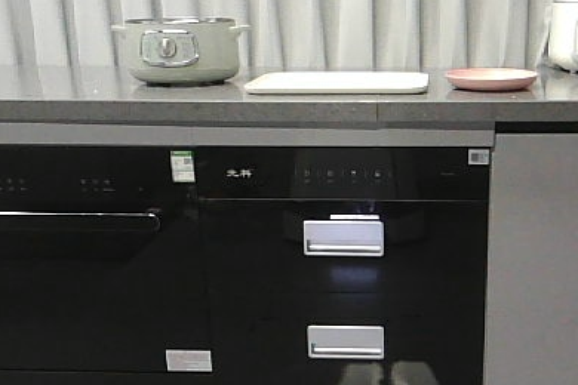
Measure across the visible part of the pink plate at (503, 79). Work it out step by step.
Physical size ≈ 16.9 cm
Edge pixels: (449, 79), (534, 79)
Apparent size = 534 - 449 = 85 px
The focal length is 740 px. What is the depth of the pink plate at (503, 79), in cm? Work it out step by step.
Depth = focal length × physical size / apparent size = 740 × 16.9 / 85 = 147.1 cm
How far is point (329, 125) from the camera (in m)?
1.419
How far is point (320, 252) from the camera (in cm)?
151.3
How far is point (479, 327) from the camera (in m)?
1.550
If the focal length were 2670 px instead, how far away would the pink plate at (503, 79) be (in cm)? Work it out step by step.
Depth = focal length × physical size / apparent size = 2670 × 16.9 / 85 = 530.9 cm
